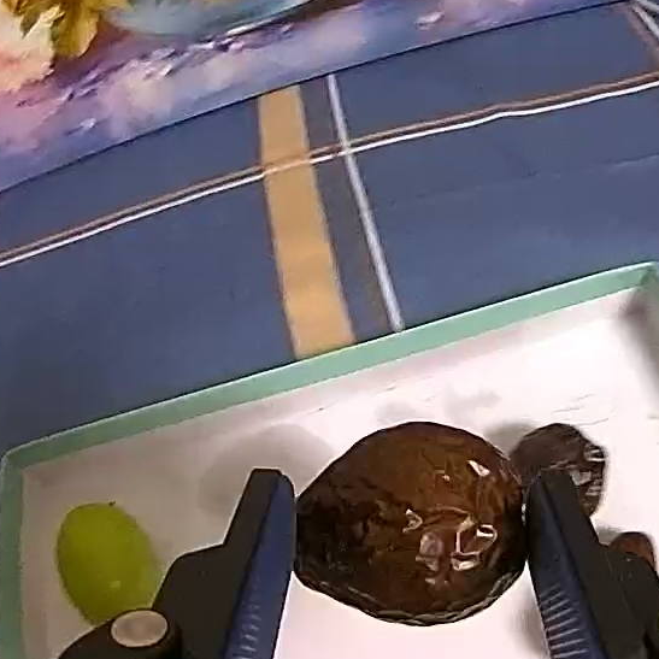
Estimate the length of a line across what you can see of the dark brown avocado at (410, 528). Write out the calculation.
Physical span ~ 3.3 cm
Endpoints: (410, 423), (410, 623)
Span in the image = 623 - 423 = 200 px
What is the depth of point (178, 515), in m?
0.288
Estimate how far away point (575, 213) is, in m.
0.341
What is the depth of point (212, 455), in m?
0.301
